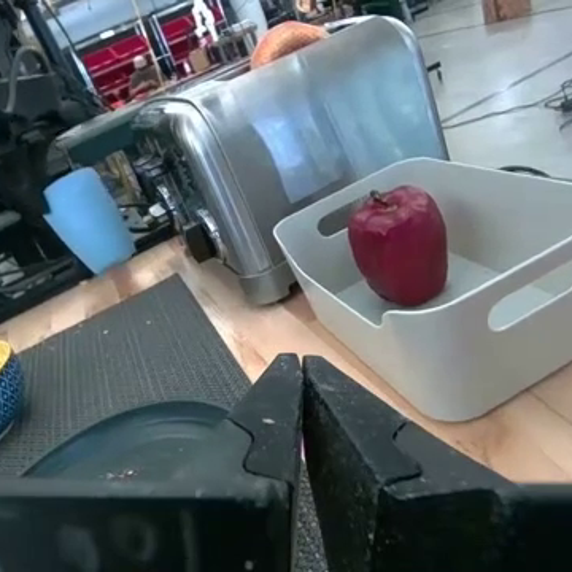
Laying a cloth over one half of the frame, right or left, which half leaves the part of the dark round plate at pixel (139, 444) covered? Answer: Left.
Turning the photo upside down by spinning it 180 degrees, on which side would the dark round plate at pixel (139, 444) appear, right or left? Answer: Right.
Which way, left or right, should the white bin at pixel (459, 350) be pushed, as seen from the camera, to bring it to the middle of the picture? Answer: Left.
